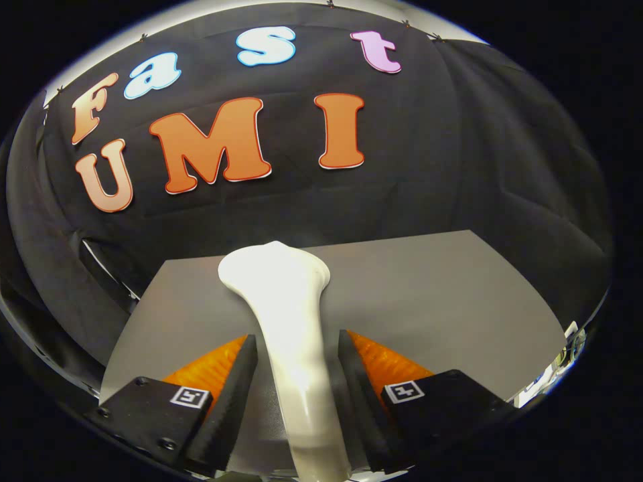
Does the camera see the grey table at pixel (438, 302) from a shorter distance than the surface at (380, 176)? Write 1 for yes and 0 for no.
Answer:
1
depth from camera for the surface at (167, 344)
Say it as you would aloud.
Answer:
One hundred fifty-five millimetres.
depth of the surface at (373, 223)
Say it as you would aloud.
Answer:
Nine hundred twenty millimetres.
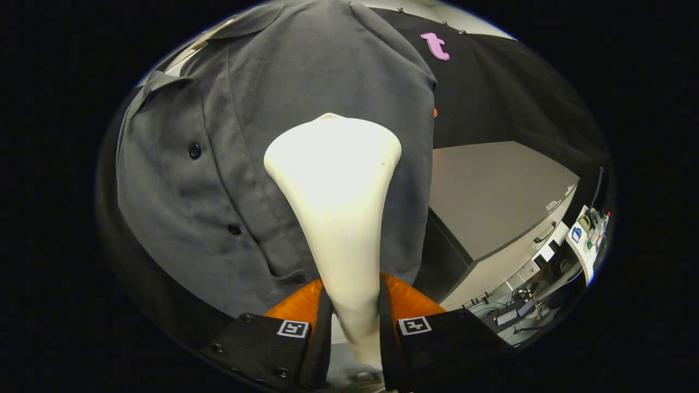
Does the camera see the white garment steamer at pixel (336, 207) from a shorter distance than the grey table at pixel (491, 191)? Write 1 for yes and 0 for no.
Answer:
1
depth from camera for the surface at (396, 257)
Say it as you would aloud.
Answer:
Two hundred twenty-seven millimetres.
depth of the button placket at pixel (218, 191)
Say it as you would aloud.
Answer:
One hundred thirty-seven millimetres.
